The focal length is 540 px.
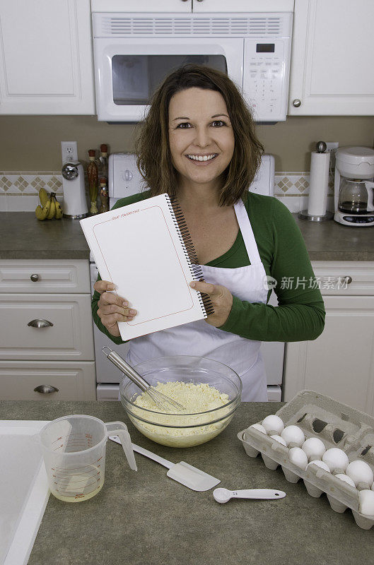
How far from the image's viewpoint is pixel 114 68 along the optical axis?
7.15 ft

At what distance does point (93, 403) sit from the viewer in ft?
3.70

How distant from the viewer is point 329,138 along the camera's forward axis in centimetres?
264

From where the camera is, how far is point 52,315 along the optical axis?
223cm

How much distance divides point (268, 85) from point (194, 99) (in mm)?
1075

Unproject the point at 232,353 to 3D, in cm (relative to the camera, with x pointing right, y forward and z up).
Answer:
(12, 138, -18)

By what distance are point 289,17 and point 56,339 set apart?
162 cm

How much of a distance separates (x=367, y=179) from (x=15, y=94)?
164 centimetres

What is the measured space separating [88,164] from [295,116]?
41.4 inches

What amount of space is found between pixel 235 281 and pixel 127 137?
1.52 m

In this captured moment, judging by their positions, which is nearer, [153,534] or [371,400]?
[153,534]

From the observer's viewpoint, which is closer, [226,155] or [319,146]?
[226,155]

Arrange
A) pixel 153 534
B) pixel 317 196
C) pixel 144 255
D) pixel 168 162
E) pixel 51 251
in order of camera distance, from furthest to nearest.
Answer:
pixel 317 196, pixel 51 251, pixel 168 162, pixel 144 255, pixel 153 534

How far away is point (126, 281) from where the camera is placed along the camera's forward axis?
3.67 feet

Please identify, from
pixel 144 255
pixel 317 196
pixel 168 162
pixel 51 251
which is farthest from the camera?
pixel 317 196

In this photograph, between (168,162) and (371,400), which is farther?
(371,400)

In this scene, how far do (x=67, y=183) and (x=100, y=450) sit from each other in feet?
6.20

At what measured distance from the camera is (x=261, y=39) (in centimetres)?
214

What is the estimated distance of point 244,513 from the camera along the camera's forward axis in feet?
2.68

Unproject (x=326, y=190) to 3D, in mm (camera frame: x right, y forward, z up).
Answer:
(666, 2549, 439)

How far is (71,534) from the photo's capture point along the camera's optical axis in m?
0.78

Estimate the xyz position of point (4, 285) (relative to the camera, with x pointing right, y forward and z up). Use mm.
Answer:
(-750, 2205, -13)

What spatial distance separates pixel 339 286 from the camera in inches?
84.9
